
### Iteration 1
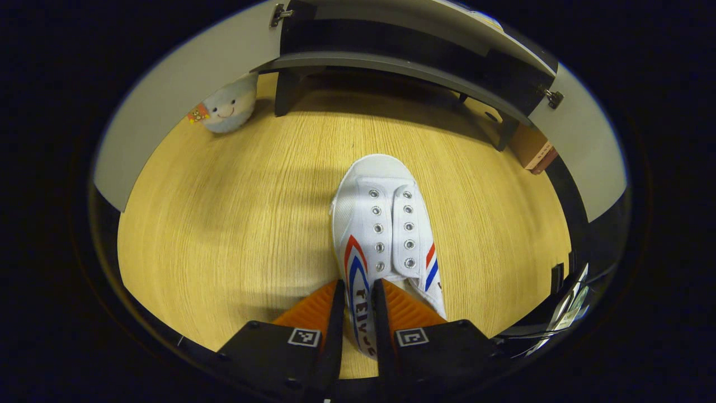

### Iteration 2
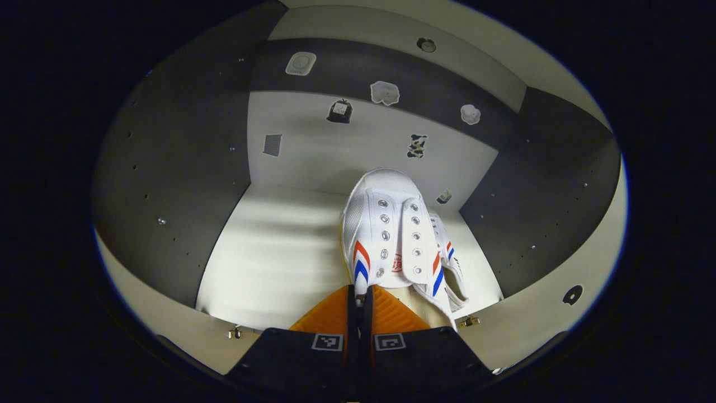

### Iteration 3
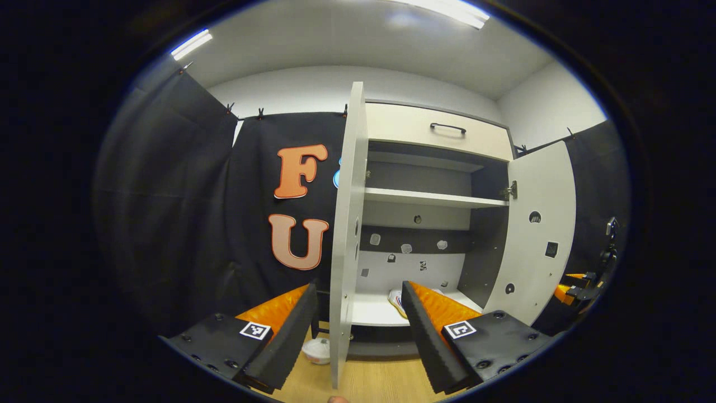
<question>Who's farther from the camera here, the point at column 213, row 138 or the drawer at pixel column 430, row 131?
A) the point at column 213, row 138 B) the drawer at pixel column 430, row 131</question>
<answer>A</answer>
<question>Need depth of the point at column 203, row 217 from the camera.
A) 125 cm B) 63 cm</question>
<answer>B</answer>
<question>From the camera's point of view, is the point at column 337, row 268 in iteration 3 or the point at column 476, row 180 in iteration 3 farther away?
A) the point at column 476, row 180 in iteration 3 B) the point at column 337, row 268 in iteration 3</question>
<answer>A</answer>
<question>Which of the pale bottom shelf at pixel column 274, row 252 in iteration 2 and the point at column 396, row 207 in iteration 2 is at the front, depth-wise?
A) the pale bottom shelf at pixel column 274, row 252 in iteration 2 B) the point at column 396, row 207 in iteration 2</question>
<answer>B</answer>
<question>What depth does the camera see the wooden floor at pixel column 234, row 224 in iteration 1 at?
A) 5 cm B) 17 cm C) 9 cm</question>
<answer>B</answer>
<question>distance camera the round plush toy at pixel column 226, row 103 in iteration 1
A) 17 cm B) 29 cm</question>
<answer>A</answer>
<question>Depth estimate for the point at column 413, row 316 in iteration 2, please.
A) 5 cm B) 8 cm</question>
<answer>B</answer>
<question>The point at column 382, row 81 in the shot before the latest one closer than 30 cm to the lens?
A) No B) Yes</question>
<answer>B</answer>
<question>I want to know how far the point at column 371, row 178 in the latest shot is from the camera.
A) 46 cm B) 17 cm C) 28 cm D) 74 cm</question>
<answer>D</answer>
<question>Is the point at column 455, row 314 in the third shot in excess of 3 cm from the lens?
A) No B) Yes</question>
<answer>B</answer>
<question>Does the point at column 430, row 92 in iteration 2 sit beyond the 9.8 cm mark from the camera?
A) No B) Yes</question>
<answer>B</answer>
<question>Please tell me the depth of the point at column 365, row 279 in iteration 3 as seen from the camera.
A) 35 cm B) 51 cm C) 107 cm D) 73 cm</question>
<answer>D</answer>
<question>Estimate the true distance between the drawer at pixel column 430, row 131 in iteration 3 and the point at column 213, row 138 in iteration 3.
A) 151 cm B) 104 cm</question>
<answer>B</answer>
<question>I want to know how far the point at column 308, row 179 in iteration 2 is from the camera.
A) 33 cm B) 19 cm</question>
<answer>A</answer>
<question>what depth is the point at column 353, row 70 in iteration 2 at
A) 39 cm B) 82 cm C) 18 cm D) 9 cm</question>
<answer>C</answer>
